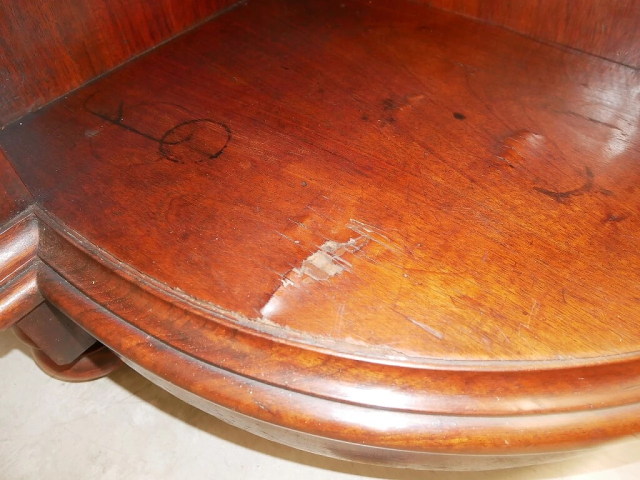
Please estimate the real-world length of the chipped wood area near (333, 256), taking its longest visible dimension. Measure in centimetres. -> My estimate is 8.7 centimetres.
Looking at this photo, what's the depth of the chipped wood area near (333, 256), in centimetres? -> 69.6 centimetres or so.
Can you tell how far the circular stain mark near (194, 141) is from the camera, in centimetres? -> I'd say 79.8 centimetres.
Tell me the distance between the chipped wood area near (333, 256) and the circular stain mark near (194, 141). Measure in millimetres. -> I'd say 194 millimetres.
